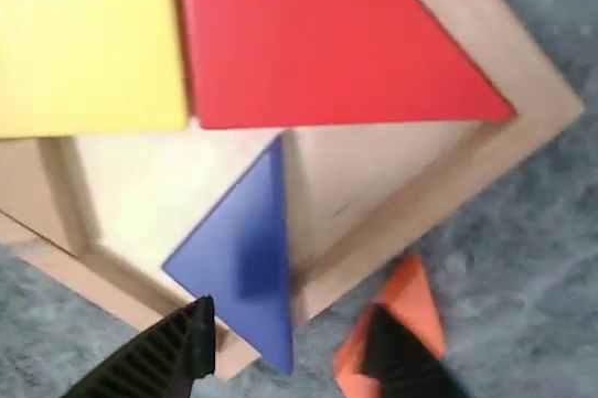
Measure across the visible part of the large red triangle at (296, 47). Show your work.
Physical size ≈ 5.5 cm
Edges: (188, 50), (455, 43)
Apparent size = √((455 - 188)² + (50 - 43)²) = 267 px
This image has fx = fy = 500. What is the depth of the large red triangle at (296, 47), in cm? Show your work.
Depth = focal length · physical size / apparent size = 500 · 5.5 / 267 = 10.3 cm
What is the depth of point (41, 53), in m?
0.106
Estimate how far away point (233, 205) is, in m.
0.128
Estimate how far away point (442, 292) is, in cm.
14.7
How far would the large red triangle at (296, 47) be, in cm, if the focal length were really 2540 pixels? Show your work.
Depth = focal length · physical size / apparent size = 2540 · 5.5 / 267 = 52.3 cm
